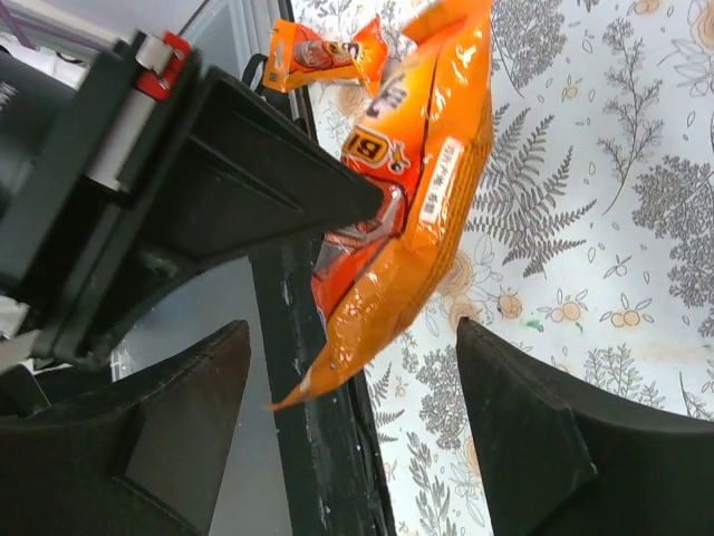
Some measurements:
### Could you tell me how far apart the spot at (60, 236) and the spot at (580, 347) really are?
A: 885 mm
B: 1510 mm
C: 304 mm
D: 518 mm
C

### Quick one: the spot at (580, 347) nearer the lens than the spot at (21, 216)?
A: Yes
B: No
B

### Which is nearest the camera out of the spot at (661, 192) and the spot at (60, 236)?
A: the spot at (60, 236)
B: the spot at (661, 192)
A

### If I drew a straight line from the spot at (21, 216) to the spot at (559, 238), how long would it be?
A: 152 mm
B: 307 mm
B

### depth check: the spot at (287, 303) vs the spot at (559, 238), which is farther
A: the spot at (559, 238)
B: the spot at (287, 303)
B

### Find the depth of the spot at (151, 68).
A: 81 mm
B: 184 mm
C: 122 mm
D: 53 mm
C

